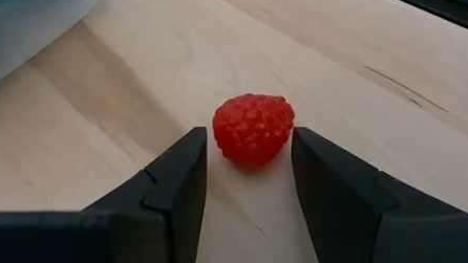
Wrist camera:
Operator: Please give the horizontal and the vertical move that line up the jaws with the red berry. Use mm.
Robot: 2 millimetres left and 7 millimetres up
